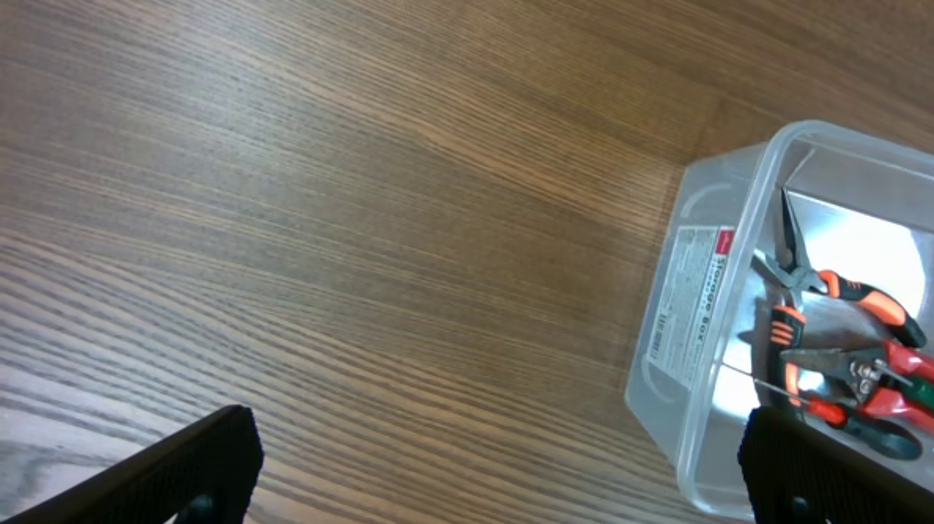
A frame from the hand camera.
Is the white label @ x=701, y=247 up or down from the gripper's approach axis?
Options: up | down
down

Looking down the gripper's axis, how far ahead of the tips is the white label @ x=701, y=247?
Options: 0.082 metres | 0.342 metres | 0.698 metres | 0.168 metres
0.168 metres

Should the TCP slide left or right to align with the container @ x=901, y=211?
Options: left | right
right

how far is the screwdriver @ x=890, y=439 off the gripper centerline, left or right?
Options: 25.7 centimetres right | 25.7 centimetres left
25.7 centimetres right

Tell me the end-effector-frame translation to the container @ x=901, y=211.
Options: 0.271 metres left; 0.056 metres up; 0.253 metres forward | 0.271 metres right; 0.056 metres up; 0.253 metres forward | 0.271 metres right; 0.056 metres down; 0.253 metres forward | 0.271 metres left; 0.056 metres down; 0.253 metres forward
0.271 metres right; 0.056 metres down; 0.253 metres forward

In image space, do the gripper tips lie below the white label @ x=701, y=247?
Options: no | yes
yes

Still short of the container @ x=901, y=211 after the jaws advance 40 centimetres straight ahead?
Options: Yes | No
No

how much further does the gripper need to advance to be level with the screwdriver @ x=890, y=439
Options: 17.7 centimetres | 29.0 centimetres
17.7 centimetres

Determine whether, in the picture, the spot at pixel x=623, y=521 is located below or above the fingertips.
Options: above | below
below

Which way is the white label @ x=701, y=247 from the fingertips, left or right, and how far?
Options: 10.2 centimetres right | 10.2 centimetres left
10.2 centimetres right

